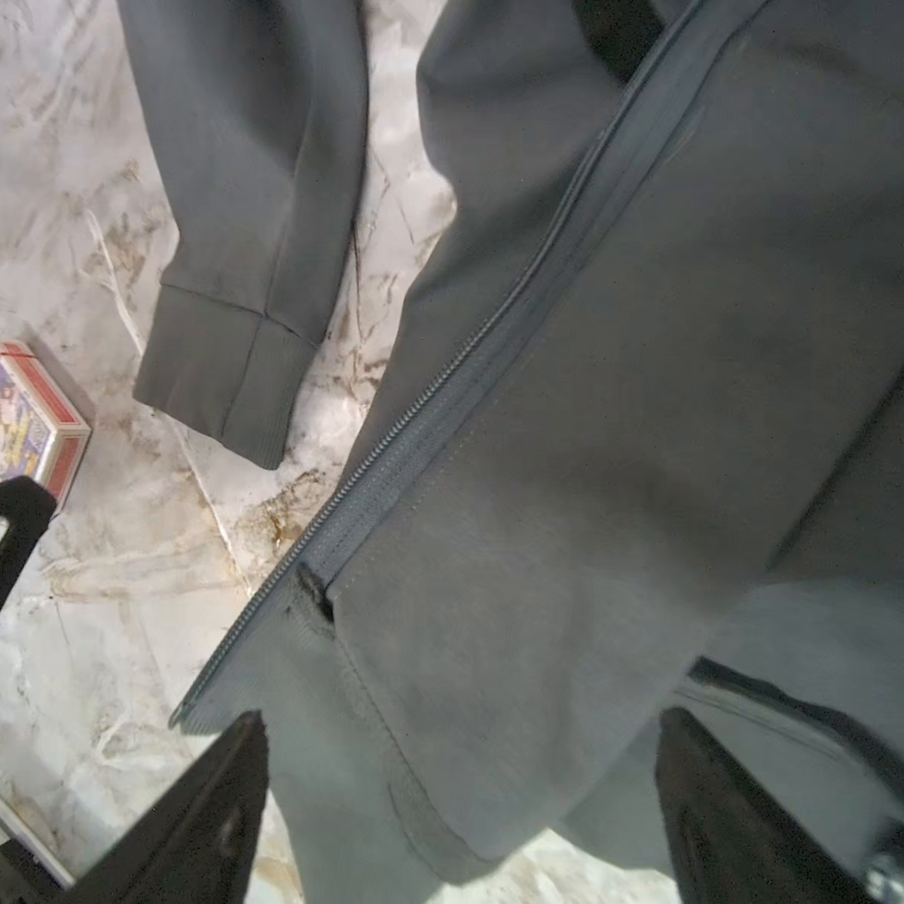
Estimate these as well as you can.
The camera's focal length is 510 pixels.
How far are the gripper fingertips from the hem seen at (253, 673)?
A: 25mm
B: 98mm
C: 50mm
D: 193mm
B
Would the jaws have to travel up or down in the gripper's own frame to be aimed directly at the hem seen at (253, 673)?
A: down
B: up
A
